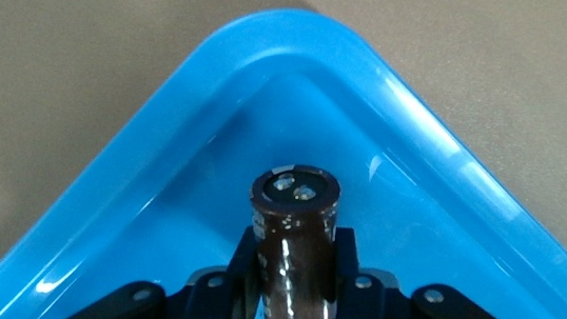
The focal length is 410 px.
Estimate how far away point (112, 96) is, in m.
0.154
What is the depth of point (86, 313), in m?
0.103
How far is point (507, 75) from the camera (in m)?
0.161
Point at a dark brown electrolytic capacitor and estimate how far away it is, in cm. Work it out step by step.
Pixel: (294, 198)
Edges: (259, 259), (333, 259)
Size in pixels = 333 - 259 = 74 px
Physical size ~ 2.4 cm
Distance = focal length * physical size / size in pixels = 410 * 2.4 / 74 = 13.3 cm
